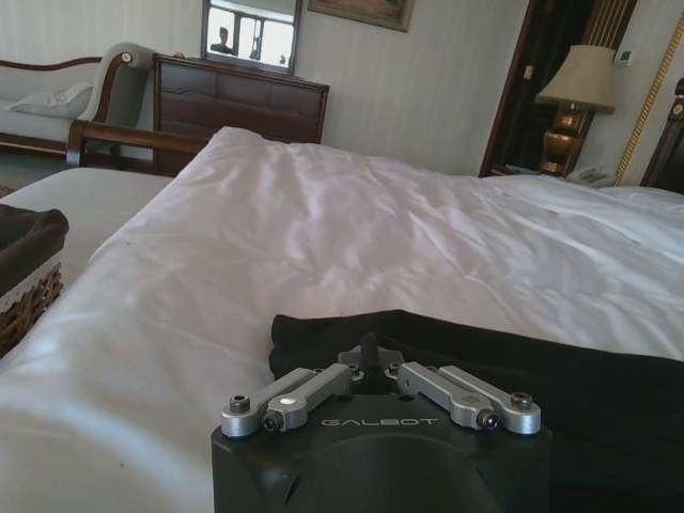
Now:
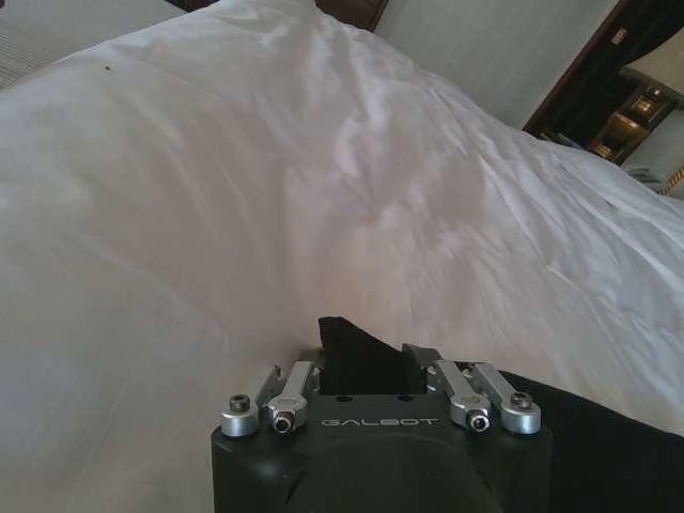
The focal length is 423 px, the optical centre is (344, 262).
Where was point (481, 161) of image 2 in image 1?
[410, 216]
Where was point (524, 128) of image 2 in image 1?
[481, 169]
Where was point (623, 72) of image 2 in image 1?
[537, 100]
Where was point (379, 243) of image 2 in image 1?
[320, 293]
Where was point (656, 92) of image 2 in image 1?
[572, 107]
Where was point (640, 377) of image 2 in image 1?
[534, 328]
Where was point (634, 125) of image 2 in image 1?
[566, 138]
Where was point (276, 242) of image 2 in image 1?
[246, 308]
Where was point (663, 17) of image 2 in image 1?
[556, 48]
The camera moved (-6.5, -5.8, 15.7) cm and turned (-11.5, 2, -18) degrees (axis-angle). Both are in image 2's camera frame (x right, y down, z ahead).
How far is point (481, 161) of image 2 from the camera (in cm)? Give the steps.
In image 1: (410, 216)
Lens distortion: small
Corrected for the turn = (410, 216) rotated by (11.5, -2, 18) degrees = (422, 150)
Shift in x = 422 - 481 = -59 px
Pixels from centre = 422 - 344 = 78 px
Depth = (focal length · move right - pixels from centre · move ahead) / shift = (423 · (-6.5) - 78 · 15.7) / (-59) = (-2749.5 - 1224.6) / (-59) = -3974.1 / (-59) = 67.4 cm
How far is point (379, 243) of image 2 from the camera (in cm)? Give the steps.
In image 1: (320, 293)
Lens distortion: small
Corrected for the turn = (320, 293) rotated by (11.5, -2, 18) degrees = (310, 198)
Shift in x = 310 - 379 = -69 px
Pixels from centre = 310 - 344 = -34 px
Depth = (focal length · move right - pixels from centre · move ahead) / shift = (423 · (-6.5) - (-34) · 15.7) / (-69) = (-2749.5 - (-533.8)) / (-69) = -2215.7 / (-69) = 32.1 cm
